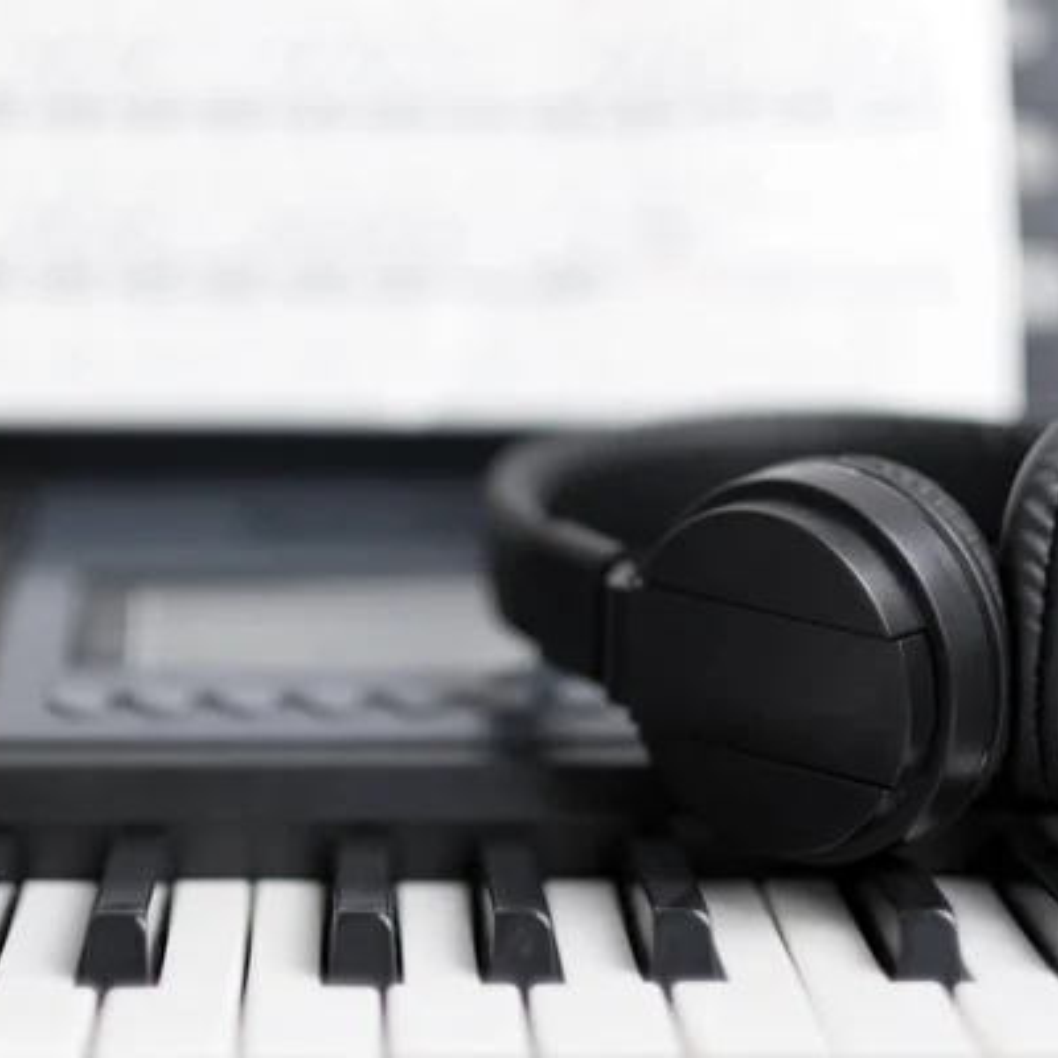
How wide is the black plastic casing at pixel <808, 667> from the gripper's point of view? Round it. 3 inches.
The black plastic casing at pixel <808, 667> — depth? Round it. 19 inches.
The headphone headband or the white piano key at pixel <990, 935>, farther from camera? The headphone headband.
